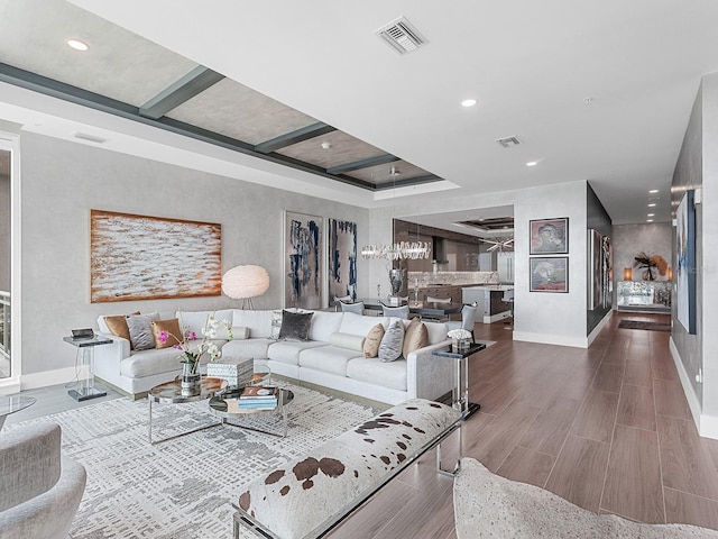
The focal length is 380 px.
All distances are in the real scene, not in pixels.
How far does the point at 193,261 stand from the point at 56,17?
3516 mm

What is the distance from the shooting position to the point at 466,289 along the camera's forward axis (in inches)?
415

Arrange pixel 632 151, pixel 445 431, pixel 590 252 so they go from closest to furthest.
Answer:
pixel 445 431 → pixel 632 151 → pixel 590 252

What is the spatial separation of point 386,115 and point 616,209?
28.2 ft

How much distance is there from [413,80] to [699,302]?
3.09m

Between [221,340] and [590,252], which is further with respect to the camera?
[590,252]

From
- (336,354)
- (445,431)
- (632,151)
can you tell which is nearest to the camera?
(445,431)

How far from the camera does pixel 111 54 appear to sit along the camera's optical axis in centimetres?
349

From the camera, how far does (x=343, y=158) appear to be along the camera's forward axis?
6590mm

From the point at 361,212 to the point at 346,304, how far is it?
3544 mm

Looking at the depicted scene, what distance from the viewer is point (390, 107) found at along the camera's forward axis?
3.70 meters

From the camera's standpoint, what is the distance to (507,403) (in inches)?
155

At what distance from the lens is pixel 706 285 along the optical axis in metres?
3.10

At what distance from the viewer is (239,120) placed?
4.95m

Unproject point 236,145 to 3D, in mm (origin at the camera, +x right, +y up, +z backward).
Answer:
(-1844, 1861, -5754)

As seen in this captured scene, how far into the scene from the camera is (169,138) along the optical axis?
16.3 feet

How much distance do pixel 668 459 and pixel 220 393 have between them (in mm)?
3459

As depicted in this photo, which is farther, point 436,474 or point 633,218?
point 633,218

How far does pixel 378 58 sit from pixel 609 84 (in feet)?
6.63

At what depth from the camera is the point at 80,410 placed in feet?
12.5

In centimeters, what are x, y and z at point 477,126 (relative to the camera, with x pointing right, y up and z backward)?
(129, 156, -418)

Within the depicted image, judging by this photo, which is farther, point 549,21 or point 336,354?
point 336,354

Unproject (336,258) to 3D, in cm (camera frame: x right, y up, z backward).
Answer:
(-52, 24, -868)
